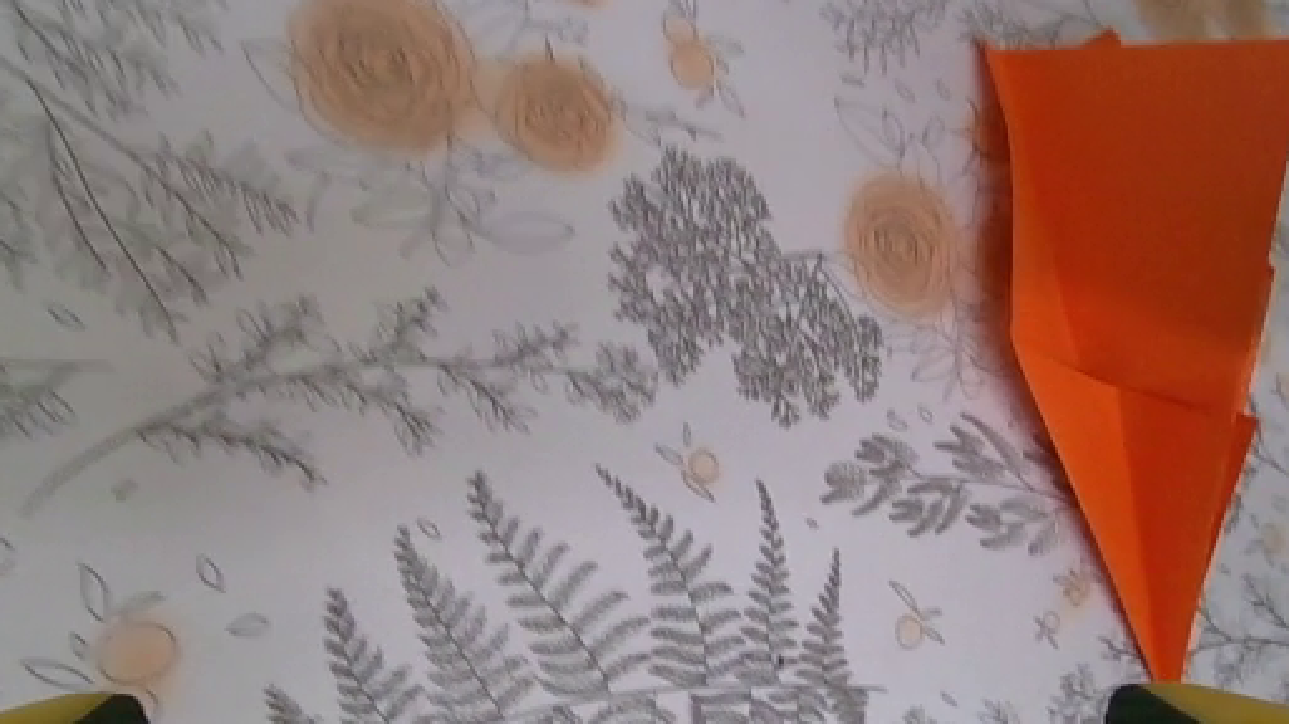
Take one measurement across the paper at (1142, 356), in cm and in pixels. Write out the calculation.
Actual size ≈ 17.4 cm
Endpoints: (1139, 652), (1147, 43)
Apparent size = √((1147 − 1139)² + (652 − 43)²) = 609 px
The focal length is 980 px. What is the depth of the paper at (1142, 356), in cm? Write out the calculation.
Depth = focal length × actual size / apparent size = 980 × 17.4 / 609 = 28.0 cm
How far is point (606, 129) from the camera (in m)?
0.237
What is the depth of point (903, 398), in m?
0.264
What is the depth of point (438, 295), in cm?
21.2
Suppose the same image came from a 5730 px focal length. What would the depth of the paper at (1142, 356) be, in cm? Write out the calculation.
Depth = focal length × actual size / apparent size = 5730 × 17.4 / 609 = 163.7 cm
